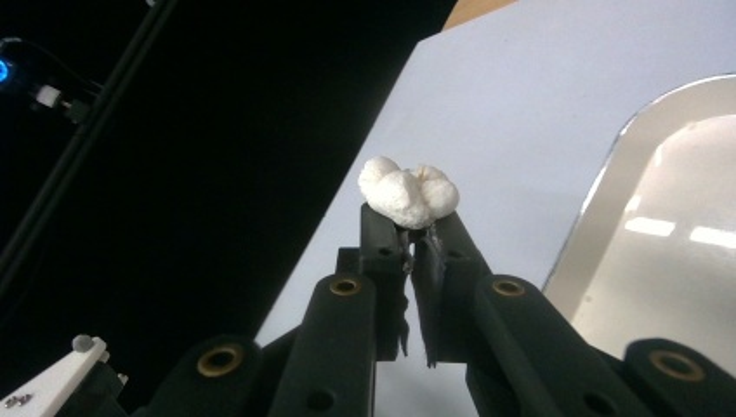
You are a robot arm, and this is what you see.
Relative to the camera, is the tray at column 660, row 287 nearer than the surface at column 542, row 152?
yes
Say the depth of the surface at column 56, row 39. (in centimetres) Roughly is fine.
80cm
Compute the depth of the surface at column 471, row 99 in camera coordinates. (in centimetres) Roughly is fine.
32cm
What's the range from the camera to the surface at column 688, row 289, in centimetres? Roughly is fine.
14cm
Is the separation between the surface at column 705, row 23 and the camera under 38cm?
yes
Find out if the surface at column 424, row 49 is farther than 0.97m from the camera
no
